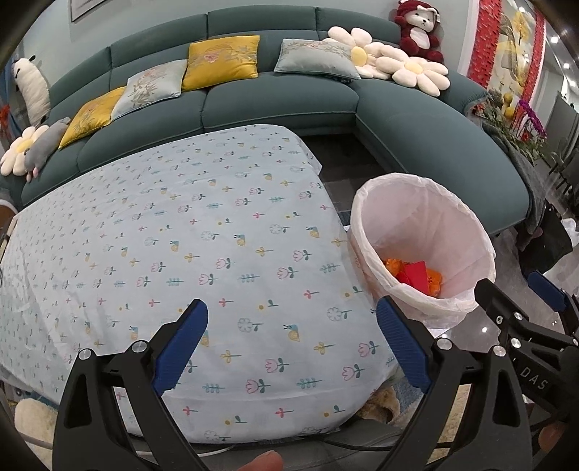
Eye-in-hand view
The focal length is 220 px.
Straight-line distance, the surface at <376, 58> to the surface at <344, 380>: 1631 millimetres.
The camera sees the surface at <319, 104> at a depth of 834 millimetres.
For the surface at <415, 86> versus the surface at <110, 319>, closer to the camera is the surface at <110, 319>.
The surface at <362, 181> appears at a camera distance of 1039 millimetres.
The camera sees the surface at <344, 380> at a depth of 185 millimetres.
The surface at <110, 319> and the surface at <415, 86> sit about 1591 millimetres from each other.
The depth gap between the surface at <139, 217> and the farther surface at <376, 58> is 711 millimetres.
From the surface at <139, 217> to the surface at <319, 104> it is 835 millimetres.
